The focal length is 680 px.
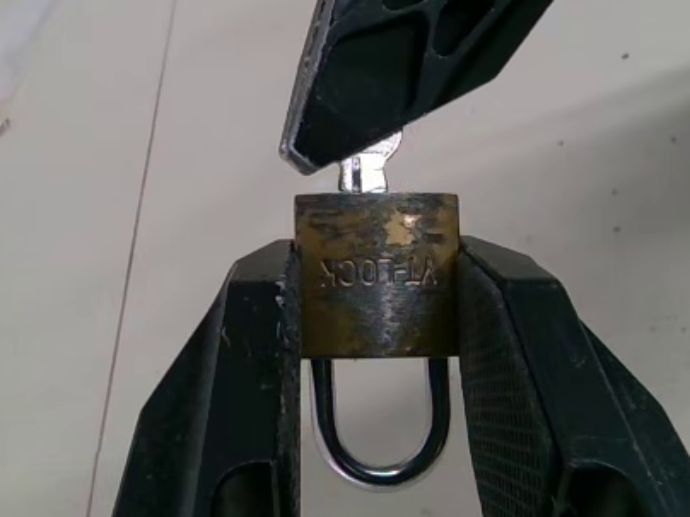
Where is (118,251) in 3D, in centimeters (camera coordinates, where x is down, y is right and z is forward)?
(-0.3, -10.8, 31.8)

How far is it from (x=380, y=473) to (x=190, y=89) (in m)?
0.31

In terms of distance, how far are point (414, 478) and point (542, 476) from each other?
0.04 m

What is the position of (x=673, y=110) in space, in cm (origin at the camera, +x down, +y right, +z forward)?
(-5.6, 12.3, 25.4)

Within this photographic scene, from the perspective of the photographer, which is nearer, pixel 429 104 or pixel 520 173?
pixel 429 104

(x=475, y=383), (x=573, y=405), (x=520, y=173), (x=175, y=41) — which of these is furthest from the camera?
(x=175, y=41)

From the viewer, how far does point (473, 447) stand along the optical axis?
87 millimetres

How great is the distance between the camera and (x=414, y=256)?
0.10 metres

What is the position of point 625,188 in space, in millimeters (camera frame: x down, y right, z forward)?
(-25, 99, 241)

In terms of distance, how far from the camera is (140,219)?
324 millimetres

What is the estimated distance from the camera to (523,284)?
78 mm

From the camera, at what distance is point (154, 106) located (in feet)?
1.24

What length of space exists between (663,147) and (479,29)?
0.580 feet

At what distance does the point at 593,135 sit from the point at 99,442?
0.732 feet

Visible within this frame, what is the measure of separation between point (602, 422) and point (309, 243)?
1.88 inches

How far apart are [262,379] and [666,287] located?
185 mm

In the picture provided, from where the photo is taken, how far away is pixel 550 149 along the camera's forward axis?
0.857 feet

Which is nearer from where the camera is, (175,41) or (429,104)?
(429,104)

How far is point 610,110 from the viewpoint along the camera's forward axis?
0.26 metres

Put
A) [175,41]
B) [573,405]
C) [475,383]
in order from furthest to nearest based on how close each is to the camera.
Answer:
[175,41] → [475,383] → [573,405]

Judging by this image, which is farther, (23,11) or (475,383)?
(23,11)

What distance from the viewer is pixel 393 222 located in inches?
3.86

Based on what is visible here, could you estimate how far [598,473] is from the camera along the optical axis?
0.06 metres
